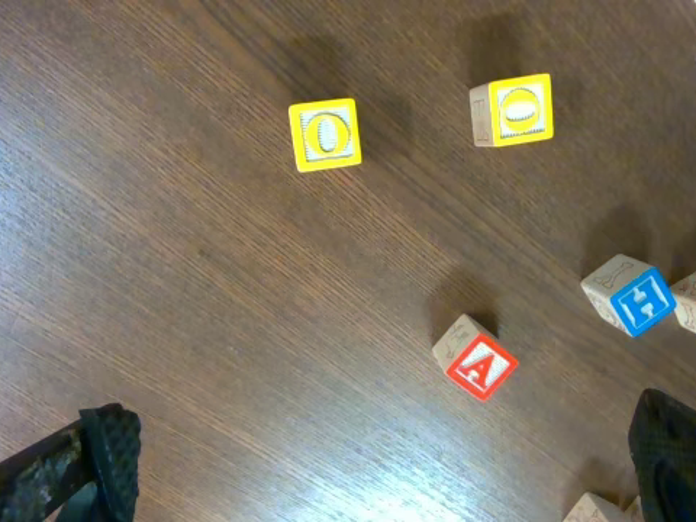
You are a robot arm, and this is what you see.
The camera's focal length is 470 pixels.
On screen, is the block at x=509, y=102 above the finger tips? yes
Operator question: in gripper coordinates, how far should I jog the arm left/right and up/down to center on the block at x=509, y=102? right 6.6 cm, up 4.3 cm
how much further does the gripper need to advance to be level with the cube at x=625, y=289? 14.8 cm
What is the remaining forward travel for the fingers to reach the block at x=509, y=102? 16.0 cm
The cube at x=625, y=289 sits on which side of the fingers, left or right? right
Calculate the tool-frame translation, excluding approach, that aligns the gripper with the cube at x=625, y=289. right 13.7 cm, down 5.1 cm
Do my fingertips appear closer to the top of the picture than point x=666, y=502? yes
